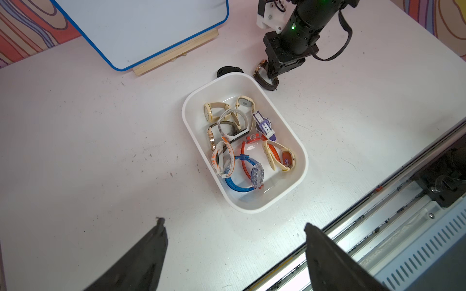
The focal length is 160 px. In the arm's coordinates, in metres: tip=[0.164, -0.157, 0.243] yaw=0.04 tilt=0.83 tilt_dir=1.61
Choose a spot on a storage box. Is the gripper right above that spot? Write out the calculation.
Storage box: pixel (303, 161)
Where the gripper would land: (233, 216)
Offset right in the image: about 0.126 m
Offset up in the image: about 0.087 m
Image right, in the arm's axes = (cos(yaw), sin(yaw)) = (cos(0.04), sin(0.04)) = (0.999, 0.040)
Image up, in the arm's axes = (-sin(yaw), cos(yaw)) = (-0.040, 0.999)
Move = offset right * image right + offset up * image up = 0.126 * (0.999, 0.040) + 0.087 * (-0.040, 0.999) = (0.122, 0.092) m
Target = tip + move = (0.164, -0.157) + (0.122, 0.092) = (0.286, -0.065) m
Distance to move = sqrt(0.122^2 + 0.092^2) = 0.153 m
Lined up (within 0.02 m)? 0.153 >= 0.02, so no
